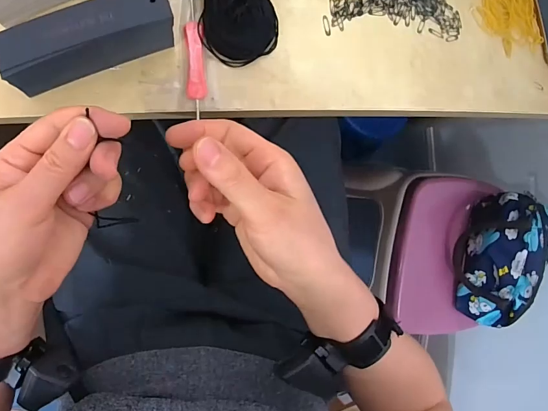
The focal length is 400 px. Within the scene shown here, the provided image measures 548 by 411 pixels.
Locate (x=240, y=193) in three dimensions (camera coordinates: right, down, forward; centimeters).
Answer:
(-2.0, -0.7, 23.4)

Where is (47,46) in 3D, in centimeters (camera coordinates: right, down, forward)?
(-14.1, -10.1, 20.9)

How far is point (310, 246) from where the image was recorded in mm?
246

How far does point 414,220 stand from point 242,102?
446 millimetres

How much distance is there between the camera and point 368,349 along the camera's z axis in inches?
11.45

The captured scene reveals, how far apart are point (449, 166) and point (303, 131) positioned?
0.711m

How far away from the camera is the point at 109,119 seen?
7.29 inches

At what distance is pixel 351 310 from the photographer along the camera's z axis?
0.911ft

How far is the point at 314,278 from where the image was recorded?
0.845ft

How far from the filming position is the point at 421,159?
1.068 m

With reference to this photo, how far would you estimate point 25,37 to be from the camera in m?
0.206

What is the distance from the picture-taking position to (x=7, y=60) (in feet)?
0.673

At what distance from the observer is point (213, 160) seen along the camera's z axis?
232mm

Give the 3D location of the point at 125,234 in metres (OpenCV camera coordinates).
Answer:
(-0.165, 0.035, 0.428)

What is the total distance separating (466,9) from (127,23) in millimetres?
356
